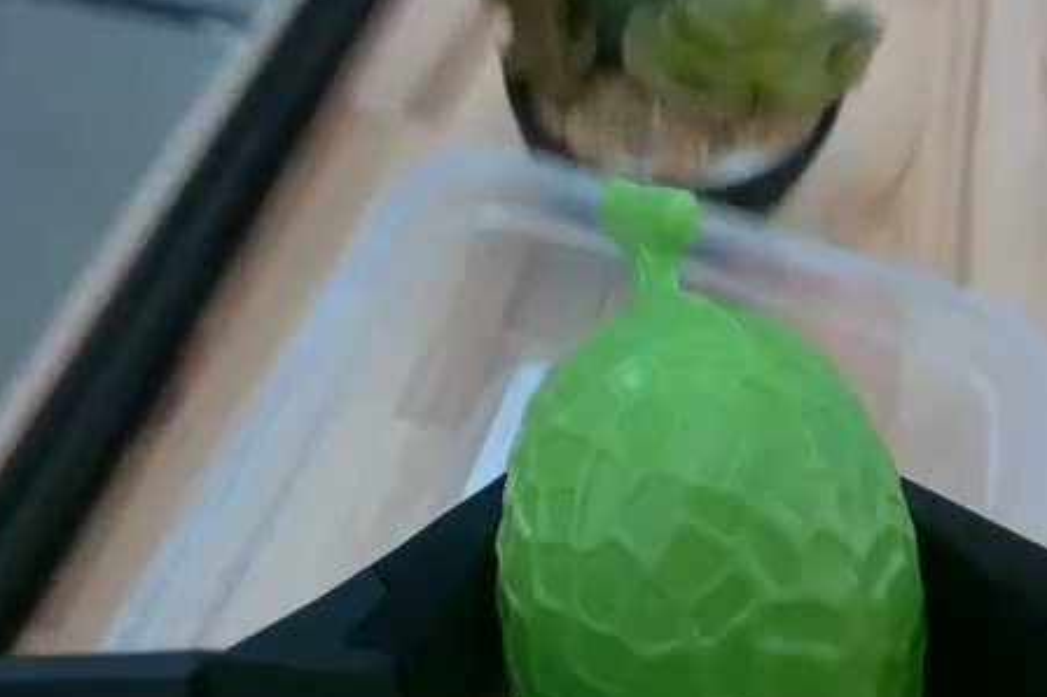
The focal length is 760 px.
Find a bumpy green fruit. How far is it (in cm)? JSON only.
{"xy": [704, 543], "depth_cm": 6.7}
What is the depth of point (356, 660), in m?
0.058
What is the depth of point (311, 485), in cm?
22.7
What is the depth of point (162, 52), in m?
1.489
